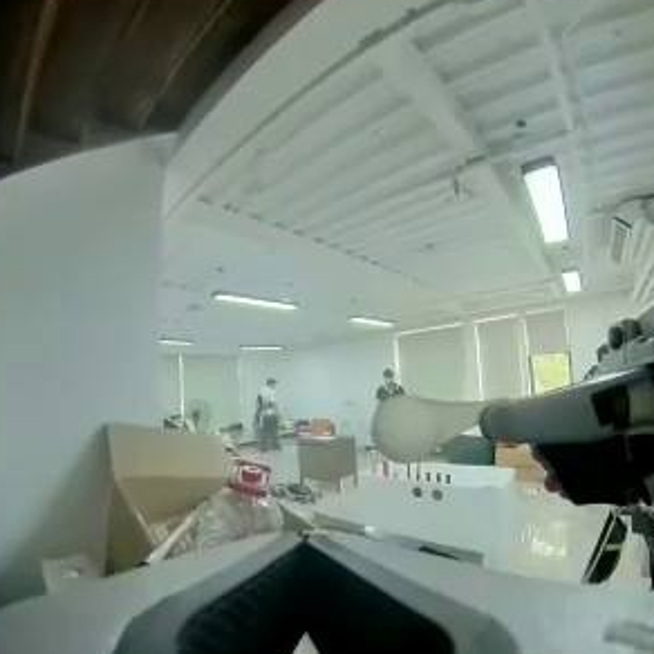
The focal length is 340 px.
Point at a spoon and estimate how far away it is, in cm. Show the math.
Position in the image: (417, 426)
Endpoints: (372, 423), (461, 434)
Apparent span = √((461 - 372)² + (434 - 423)²) = 90 px
Actual span ≈ 6.0 cm
Depth = focal length × actual span / apparent span = 340 × 6.0 / 90 = 22.7 cm
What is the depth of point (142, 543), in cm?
77.8
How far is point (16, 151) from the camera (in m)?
0.854
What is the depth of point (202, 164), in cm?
152.6
